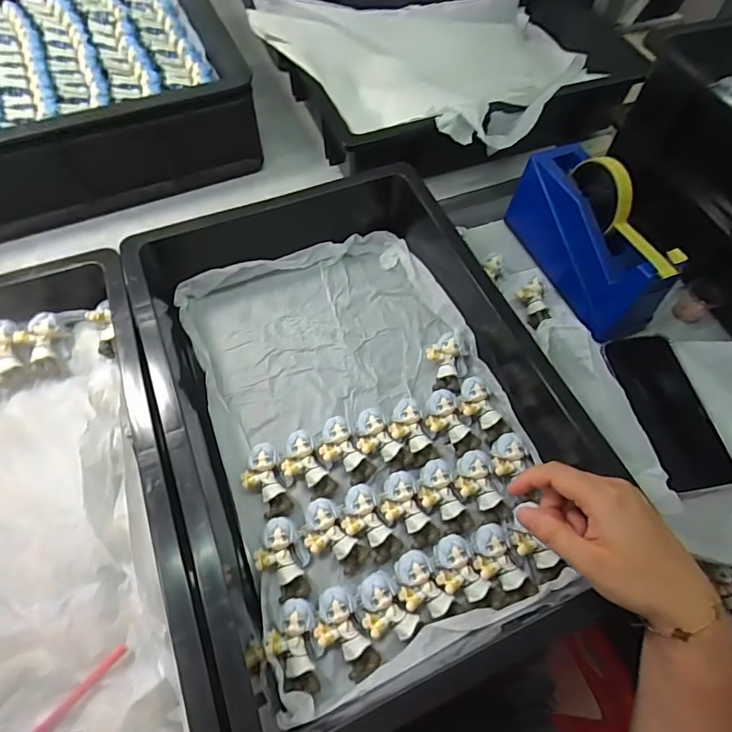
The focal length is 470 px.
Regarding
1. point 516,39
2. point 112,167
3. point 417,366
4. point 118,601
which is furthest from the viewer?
point 516,39

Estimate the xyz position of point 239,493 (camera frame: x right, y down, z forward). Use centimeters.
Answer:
(-11.1, 11.3, 41.1)

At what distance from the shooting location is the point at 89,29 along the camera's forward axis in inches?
24.11

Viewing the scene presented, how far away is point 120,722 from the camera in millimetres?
305

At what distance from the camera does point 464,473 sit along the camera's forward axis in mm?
415

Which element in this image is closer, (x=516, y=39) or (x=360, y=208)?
(x=360, y=208)

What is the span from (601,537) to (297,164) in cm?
56.9

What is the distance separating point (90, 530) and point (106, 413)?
101 millimetres

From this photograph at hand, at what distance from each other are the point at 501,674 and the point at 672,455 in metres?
0.336

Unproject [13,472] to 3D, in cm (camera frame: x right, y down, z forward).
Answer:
(-28.4, 8.6, 37.5)

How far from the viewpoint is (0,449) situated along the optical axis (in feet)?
1.278

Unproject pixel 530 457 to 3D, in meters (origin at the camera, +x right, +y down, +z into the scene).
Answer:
(0.148, 0.083, 0.420)

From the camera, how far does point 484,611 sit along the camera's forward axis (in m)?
0.354

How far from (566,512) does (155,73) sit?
0.667m

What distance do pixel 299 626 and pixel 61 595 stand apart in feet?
0.583

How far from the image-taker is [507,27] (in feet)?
2.341

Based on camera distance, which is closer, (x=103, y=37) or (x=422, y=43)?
(x=103, y=37)

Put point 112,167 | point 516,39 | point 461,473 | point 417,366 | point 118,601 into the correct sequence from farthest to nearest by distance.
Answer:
point 516,39 > point 112,167 > point 417,366 > point 461,473 > point 118,601

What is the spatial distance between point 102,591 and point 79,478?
8.6 cm

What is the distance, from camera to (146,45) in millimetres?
606

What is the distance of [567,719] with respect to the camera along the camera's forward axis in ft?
2.289

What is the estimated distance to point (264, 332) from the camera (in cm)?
49.6

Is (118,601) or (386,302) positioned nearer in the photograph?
(118,601)
